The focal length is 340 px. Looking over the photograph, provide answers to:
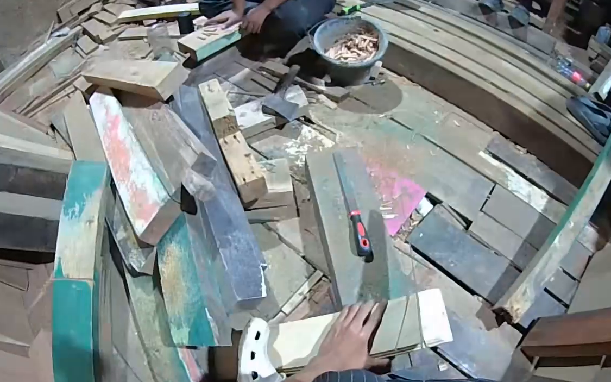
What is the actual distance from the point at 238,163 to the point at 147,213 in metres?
0.26

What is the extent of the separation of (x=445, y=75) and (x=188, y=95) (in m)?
0.88

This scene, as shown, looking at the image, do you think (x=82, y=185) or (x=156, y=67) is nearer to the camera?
(x=82, y=185)

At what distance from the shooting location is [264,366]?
519mm

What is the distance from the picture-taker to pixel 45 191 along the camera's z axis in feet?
2.31

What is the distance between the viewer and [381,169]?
933 millimetres

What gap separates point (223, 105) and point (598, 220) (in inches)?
48.96

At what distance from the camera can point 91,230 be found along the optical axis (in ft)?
2.02

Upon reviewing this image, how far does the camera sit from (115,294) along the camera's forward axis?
72.0 centimetres

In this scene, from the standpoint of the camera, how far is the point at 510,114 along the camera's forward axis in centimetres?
103.1

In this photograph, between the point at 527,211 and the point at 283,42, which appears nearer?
the point at 527,211

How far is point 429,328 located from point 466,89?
884 millimetres

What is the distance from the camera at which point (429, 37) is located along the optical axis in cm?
115.0

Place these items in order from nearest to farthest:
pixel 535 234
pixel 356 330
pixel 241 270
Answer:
pixel 356 330 < pixel 241 270 < pixel 535 234

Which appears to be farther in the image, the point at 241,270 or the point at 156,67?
the point at 156,67

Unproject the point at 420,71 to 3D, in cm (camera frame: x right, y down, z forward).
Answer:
(41.4, -43.6, 111.0)

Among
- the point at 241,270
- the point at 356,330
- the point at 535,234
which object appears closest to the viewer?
the point at 356,330

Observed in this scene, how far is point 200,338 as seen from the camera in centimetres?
50.3

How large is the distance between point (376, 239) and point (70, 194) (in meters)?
0.71

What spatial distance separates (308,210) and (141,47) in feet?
4.02

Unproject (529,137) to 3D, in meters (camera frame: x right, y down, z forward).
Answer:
(0.791, -0.198, 0.985)

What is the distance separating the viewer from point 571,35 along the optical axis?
4.335 ft

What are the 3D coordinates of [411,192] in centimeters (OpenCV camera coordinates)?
(29.3, 0.3, 89.1)
